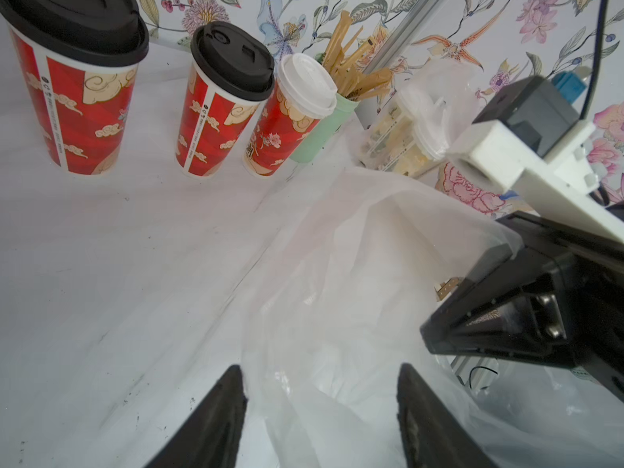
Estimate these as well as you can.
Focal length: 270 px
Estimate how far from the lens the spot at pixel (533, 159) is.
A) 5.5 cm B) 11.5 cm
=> B)
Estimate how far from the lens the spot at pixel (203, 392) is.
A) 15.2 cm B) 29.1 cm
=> B)
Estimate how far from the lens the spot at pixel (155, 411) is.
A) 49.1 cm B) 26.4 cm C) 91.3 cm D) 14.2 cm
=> B)
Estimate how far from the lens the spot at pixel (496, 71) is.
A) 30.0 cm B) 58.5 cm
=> B)
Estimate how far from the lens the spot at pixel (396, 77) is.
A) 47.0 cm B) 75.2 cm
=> B)
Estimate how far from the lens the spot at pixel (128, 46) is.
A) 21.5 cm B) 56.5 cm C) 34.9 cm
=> A)
